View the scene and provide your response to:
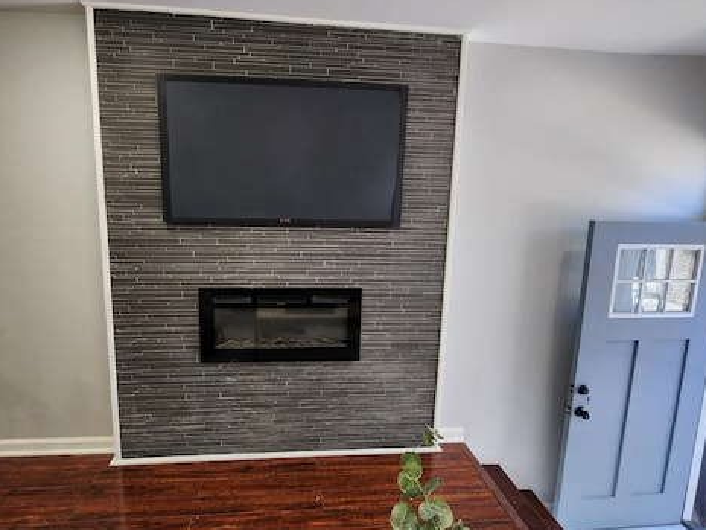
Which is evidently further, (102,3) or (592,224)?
(592,224)

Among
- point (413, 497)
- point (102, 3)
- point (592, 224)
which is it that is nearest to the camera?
point (413, 497)

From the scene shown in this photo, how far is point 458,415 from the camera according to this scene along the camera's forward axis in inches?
97.5

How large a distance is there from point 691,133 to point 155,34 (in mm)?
3129

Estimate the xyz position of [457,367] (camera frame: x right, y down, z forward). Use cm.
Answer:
(64, 65, 243)

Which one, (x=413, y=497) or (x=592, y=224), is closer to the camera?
(x=413, y=497)

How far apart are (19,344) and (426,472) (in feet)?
8.03

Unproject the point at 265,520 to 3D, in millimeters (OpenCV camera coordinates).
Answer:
(-433, 1223, 1729)

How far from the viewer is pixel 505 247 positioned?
237 cm

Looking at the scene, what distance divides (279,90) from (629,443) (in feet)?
9.67

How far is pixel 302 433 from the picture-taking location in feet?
7.27

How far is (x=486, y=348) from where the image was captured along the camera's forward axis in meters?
2.44

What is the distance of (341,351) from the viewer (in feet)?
7.19

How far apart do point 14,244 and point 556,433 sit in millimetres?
3498

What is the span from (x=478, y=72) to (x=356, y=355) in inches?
70.3

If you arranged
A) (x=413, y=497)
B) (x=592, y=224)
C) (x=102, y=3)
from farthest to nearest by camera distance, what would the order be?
(x=592, y=224), (x=102, y=3), (x=413, y=497)

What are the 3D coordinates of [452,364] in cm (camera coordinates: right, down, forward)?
(61, 63, 242)

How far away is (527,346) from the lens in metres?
2.47

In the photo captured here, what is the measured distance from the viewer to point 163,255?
192cm

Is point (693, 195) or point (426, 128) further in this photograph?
point (693, 195)

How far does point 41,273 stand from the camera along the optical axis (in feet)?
6.21

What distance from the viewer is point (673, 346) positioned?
2.46 m

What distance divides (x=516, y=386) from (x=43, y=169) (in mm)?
3090
